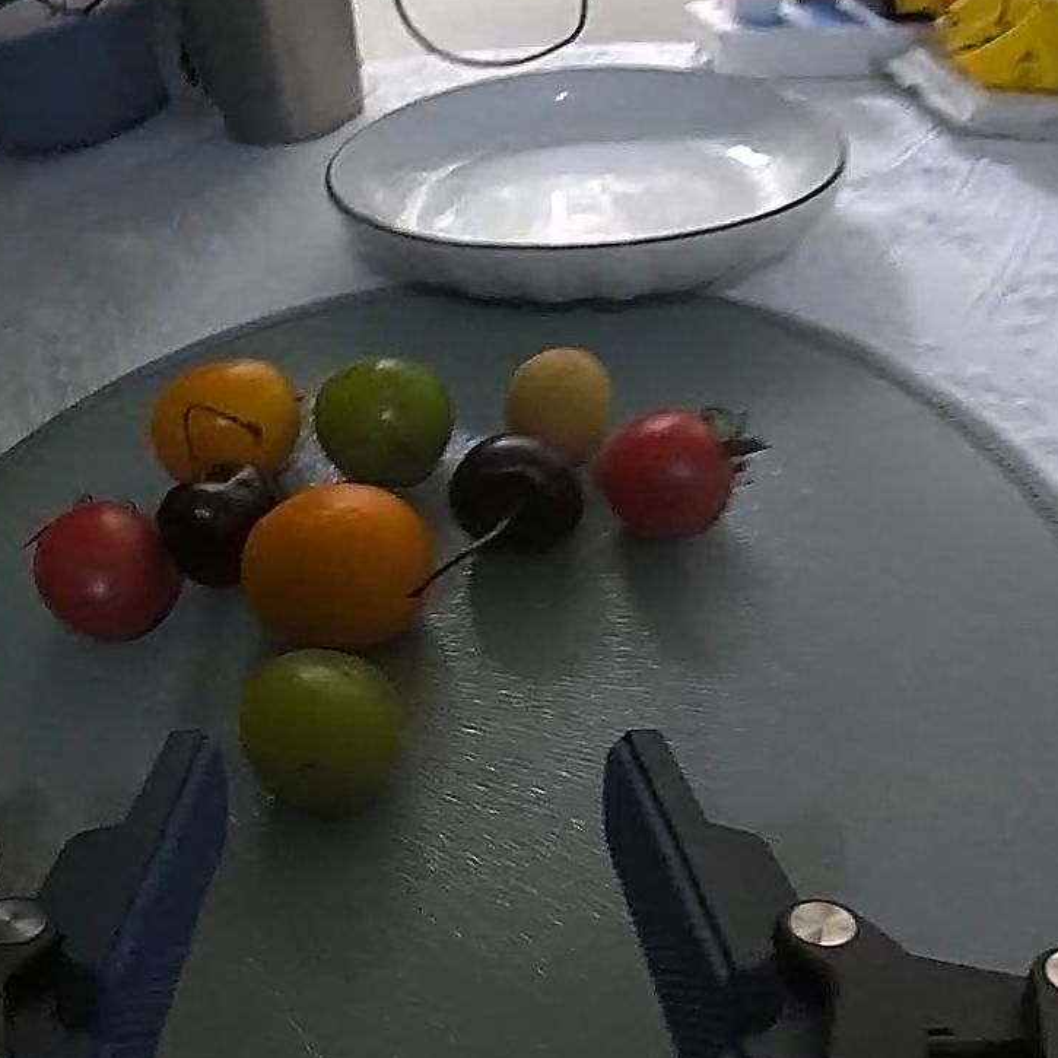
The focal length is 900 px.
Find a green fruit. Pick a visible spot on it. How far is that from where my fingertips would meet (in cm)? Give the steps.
Where the fingertips would meet: pixel (419, 760), depth ≈ 12.9 cm
Green fruit: pixel (320, 728), depth ≈ 14.6 cm
Ahead = object depth - fingertip depth = 14.6 - 12.9 = 1.7 cm
Right of the fingertips ≈ -1.6 cm
Down from the fingertips ≈ -0.1 cm
Total distance = √(ahead² + right² + down²) = √(1.7² + (-1.6)² + (-0.1)²) = 2.3 cm
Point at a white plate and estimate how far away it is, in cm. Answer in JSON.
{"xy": [587, 261], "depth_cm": 22.3}
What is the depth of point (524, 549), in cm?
19.1
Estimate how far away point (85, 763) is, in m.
0.174
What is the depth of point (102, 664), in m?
0.193
